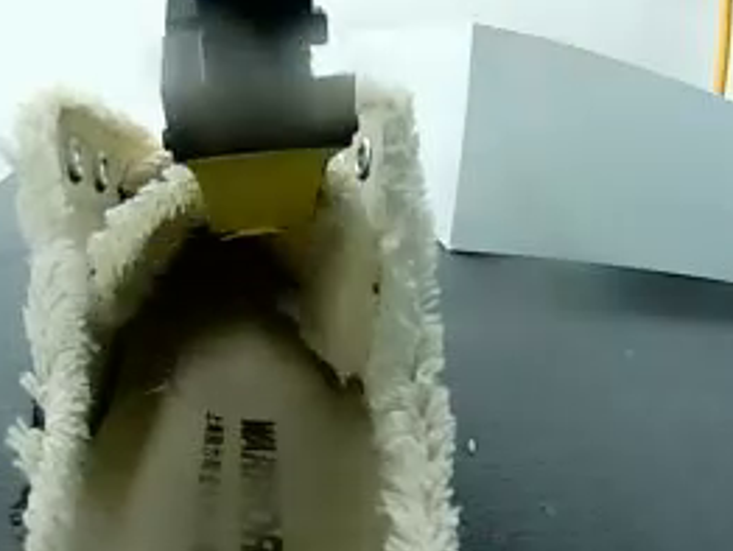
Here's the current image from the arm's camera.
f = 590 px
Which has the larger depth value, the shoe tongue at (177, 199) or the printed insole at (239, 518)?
shoe tongue

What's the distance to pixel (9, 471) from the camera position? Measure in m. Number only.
0.139

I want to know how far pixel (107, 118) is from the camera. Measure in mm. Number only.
130

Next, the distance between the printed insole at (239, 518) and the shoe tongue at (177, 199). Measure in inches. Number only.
3.4

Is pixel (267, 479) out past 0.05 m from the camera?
Yes.

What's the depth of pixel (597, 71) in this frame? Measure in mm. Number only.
337

